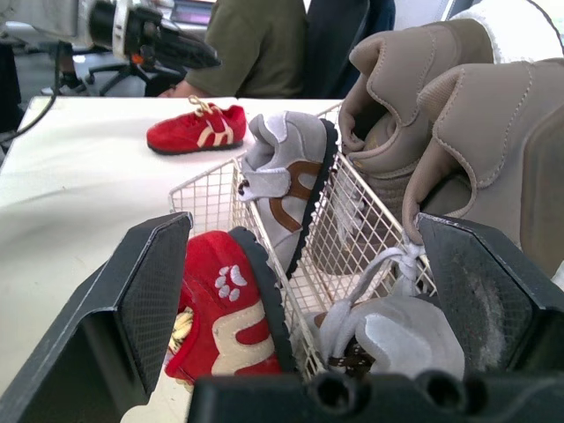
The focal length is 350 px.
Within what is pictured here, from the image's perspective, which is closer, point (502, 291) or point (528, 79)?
point (502, 291)

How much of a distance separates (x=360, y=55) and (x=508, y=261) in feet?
0.643

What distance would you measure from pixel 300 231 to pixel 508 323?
0.785 feet

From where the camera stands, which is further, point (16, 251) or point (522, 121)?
point (16, 251)

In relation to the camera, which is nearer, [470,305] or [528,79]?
[470,305]

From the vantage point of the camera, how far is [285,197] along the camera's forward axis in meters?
0.291

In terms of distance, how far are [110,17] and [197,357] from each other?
0.337 meters

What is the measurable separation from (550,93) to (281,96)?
2.514 feet

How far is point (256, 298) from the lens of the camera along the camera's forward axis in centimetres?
20.8

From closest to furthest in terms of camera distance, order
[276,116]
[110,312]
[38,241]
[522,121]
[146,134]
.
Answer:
[110,312] → [522,121] → [276,116] → [38,241] → [146,134]

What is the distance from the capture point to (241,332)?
204mm

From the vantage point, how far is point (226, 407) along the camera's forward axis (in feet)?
0.147

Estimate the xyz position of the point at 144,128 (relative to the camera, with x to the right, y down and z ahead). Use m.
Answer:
(-0.234, -0.141, 0.581)

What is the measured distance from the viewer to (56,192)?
44.6 cm

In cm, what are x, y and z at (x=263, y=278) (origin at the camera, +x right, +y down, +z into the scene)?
(-1.2, 4.0, 20.9)

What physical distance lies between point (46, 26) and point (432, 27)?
1.154 ft

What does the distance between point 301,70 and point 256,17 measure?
16.6cm

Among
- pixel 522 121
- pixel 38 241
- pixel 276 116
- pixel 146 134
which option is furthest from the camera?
pixel 146 134

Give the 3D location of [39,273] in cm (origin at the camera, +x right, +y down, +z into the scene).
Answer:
(-25.1, 6.4, 35.2)

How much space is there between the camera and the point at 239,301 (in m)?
0.203

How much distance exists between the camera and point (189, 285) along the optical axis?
195 millimetres

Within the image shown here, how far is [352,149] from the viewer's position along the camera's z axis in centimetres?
26.9

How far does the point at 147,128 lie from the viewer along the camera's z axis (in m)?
0.582
